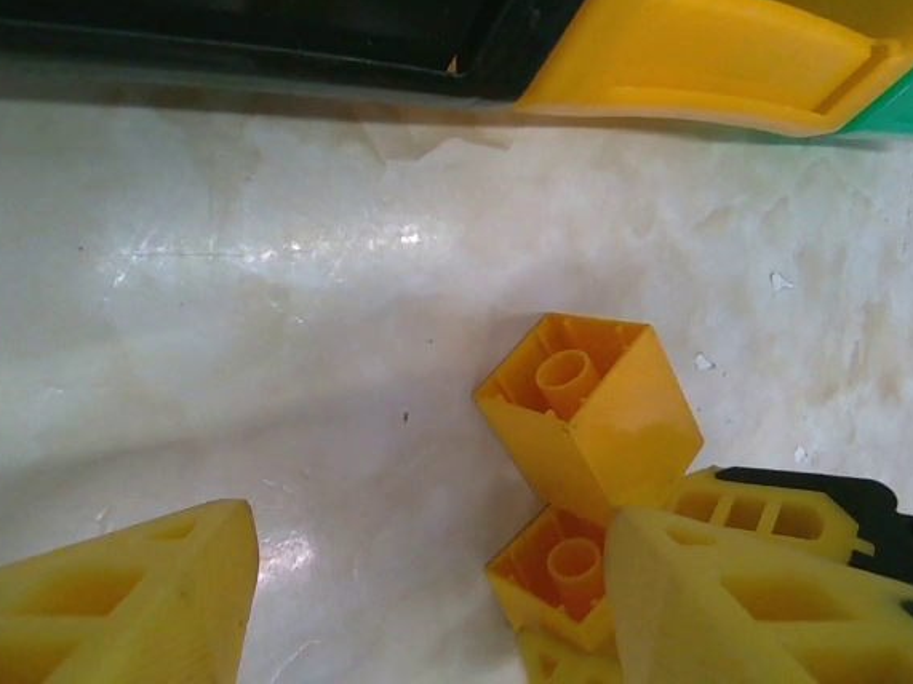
If you swept your gaze across the photo from one side edge to the other, which edge, left or right, should you start from to reach the orange-yellow container at (x=790, y=61) as early as possible?
Right.
Which side of the image has the orange-yellow container at (x=790, y=61) in it, right or left?
Right.
